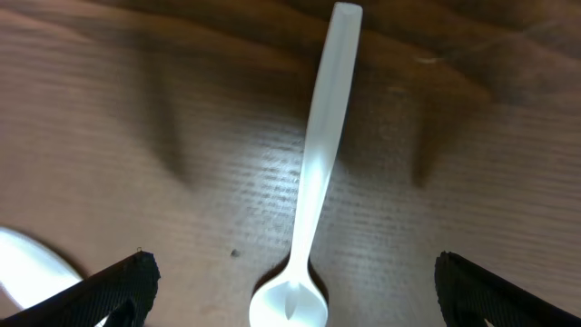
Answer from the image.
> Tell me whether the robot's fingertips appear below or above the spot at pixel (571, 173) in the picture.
below
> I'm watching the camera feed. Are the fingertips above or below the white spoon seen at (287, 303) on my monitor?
above
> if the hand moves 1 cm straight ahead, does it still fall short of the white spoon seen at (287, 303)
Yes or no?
yes
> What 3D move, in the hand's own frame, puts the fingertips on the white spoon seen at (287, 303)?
0.2 cm to the left, then 4.5 cm down, then 2.3 cm forward
